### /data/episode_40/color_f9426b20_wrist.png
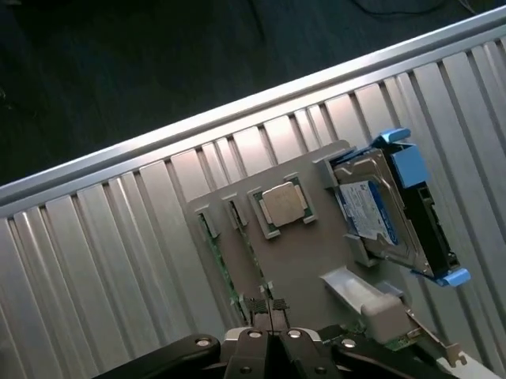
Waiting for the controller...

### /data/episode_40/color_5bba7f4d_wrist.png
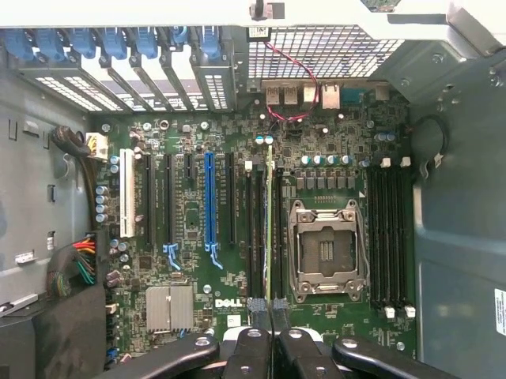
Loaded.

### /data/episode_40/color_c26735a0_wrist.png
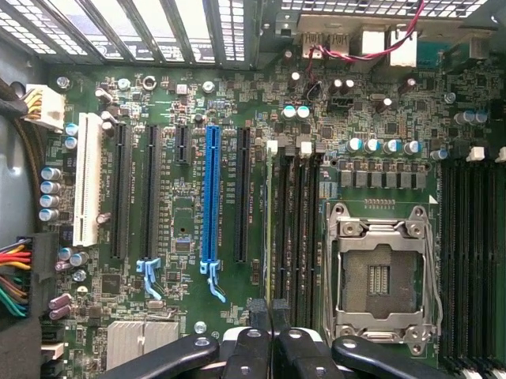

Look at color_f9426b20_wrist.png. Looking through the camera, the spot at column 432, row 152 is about 384 mm away.
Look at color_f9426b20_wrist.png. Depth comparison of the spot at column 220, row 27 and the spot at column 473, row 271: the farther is the spot at column 220, row 27.
